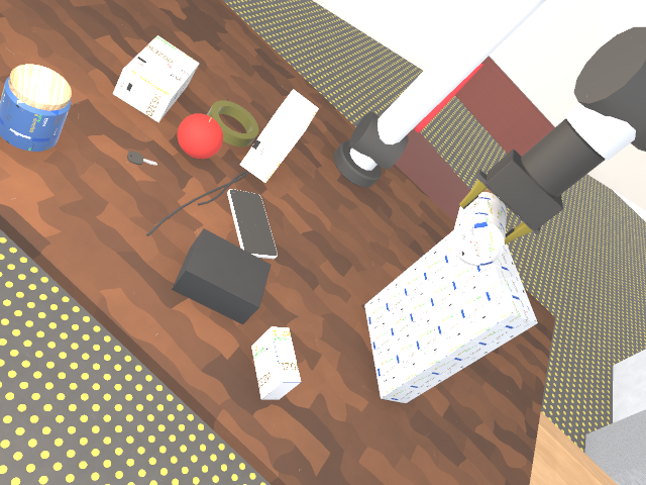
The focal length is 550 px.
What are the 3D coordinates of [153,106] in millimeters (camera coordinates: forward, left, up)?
(1008, 310, 249)

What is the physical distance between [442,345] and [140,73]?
2.300ft

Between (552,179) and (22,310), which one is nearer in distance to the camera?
(552,179)

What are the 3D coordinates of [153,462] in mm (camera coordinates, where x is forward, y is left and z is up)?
(1353, 415, -539)

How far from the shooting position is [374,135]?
3.984 feet

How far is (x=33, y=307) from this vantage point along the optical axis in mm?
1409

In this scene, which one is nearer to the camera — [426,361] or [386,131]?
[426,361]

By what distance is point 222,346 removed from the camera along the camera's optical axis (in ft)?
2.694

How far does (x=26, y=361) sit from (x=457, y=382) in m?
1.007

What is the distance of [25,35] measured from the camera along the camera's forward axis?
96.8cm

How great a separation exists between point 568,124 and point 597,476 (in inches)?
68.09

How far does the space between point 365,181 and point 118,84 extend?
0.567 metres

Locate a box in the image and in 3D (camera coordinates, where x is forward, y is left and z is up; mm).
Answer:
(280, 135), at (1029, 80, 199)

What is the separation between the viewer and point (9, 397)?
1257mm

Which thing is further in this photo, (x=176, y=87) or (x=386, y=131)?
(x=386, y=131)

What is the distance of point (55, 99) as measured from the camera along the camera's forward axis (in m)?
0.781

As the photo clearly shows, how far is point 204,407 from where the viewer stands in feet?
2.460

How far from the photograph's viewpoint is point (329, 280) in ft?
3.417
